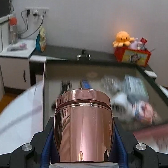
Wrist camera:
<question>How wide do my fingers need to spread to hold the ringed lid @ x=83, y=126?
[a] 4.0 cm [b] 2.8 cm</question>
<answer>[a]</answer>
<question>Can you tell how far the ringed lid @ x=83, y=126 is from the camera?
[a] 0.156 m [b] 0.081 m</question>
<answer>[b]</answer>
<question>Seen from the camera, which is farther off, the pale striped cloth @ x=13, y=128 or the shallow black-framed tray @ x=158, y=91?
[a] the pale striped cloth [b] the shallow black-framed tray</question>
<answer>[b]</answer>
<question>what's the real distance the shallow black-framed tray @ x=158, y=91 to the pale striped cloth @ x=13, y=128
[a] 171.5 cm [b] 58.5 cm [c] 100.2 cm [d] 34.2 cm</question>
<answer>[d]</answer>
